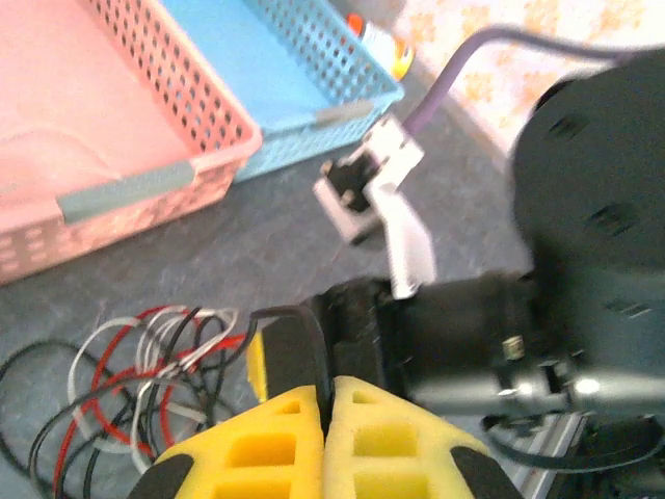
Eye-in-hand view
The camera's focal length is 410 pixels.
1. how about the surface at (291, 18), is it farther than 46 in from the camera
No.
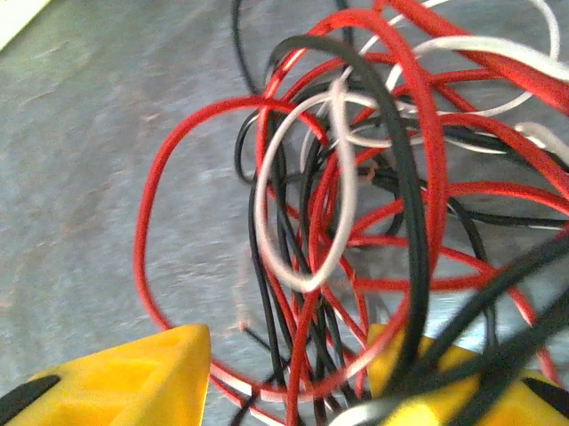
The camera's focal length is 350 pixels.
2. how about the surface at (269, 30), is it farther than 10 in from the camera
No.
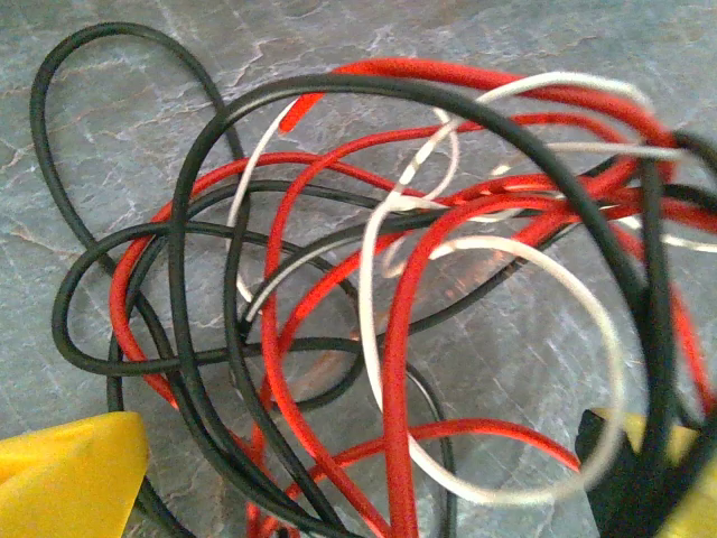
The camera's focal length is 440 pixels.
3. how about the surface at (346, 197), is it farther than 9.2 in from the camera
No.
